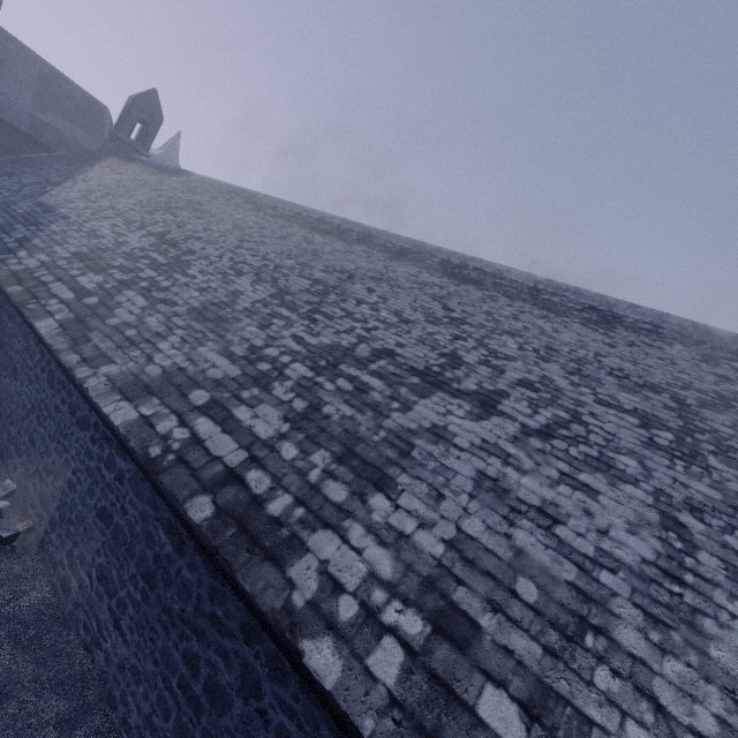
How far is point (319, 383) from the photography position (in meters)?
5.92

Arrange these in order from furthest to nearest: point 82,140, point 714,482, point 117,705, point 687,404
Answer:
point 82,140
point 687,404
point 714,482
point 117,705

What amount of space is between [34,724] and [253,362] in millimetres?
4867

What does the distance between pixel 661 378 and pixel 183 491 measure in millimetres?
7579

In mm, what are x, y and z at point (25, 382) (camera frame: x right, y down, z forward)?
(-6628, 256, 7129)

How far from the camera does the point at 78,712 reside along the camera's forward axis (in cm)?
416

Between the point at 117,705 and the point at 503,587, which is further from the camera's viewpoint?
the point at 117,705

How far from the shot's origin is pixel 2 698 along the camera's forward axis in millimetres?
4070

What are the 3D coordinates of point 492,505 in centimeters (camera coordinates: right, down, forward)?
(143, 157, 424)

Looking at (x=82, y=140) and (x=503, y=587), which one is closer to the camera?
(x=503, y=587)

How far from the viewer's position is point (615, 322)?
799 cm

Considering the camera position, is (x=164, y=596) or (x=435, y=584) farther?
(x=164, y=596)

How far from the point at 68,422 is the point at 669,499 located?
8.68 m

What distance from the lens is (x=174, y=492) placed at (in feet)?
14.0

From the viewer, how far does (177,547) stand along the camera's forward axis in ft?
14.2

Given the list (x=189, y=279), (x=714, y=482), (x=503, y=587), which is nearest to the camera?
(x=503, y=587)

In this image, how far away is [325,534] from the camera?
3949 millimetres

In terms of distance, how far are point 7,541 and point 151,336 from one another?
3.75 m

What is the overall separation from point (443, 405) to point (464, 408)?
12.2 inches

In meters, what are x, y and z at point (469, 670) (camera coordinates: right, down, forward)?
(0.84, 2.50, 3.06)

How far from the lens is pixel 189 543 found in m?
4.23

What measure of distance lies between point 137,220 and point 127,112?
14.8 metres

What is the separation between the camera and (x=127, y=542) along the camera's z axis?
475 centimetres
